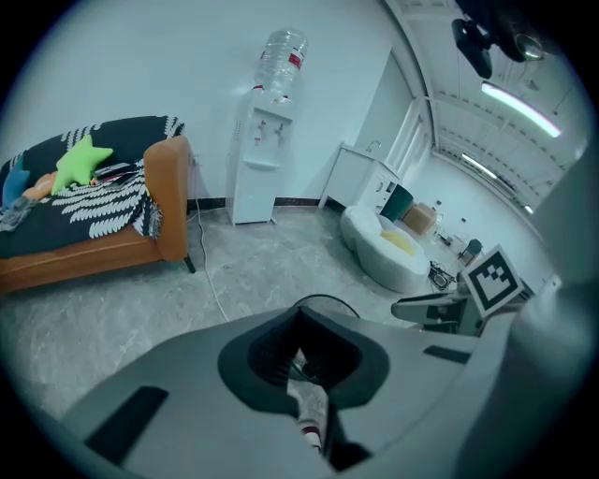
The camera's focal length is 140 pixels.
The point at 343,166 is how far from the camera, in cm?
137.4 cm
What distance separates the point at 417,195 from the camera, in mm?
3943 mm
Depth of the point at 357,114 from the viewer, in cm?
115.2 cm
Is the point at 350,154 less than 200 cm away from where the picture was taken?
yes
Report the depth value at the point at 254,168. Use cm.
75.8 cm
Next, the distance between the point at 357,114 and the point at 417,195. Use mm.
4527 mm
